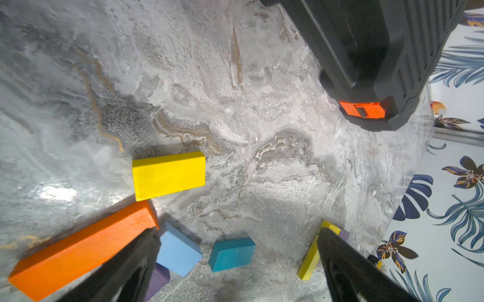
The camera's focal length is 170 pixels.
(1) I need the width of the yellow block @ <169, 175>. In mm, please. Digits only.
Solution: 33
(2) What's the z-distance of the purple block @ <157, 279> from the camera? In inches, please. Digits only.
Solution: 6.6
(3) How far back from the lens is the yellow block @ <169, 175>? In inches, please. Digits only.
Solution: 5.8
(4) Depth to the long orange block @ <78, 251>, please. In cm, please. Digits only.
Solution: 12.9
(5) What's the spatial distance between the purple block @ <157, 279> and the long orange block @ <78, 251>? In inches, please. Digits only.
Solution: 3.0
